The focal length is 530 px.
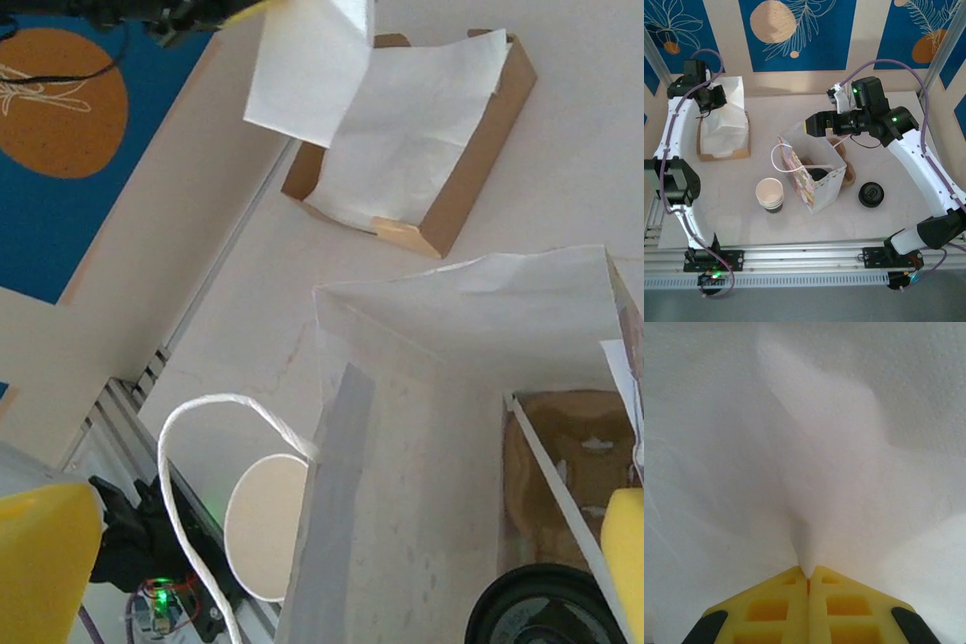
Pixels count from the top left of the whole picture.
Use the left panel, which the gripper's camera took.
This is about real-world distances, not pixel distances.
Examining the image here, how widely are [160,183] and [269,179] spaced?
0.147 meters

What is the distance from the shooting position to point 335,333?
22.2 cm

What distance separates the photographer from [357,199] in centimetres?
57.0

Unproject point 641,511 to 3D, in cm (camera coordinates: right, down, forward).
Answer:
(5.0, 3.0, 8.0)

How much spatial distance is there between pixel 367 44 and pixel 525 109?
23.9 cm

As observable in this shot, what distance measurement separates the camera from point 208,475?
2.007 feet

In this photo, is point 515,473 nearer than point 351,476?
No

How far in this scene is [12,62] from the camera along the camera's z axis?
0.568m

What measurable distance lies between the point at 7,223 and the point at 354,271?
41.2 centimetres

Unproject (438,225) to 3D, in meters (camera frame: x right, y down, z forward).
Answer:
(0.109, -0.089, 0.482)

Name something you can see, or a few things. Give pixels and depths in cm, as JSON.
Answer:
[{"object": "coffee", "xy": [537, 611], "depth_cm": 24.4}, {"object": "box", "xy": [454, 215], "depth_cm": 49.1}, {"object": "hanging napkin", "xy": [306, 67], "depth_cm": 35.6}, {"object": "bag", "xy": [454, 322], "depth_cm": 23.3}]

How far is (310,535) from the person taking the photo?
0.197 meters

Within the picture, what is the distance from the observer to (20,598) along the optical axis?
7.5 centimetres

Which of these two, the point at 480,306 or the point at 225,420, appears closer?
the point at 480,306

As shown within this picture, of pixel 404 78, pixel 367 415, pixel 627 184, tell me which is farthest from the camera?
pixel 404 78

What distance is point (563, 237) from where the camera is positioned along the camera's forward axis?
441 millimetres

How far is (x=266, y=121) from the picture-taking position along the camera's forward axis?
0.373 m

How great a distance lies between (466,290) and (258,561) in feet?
0.758
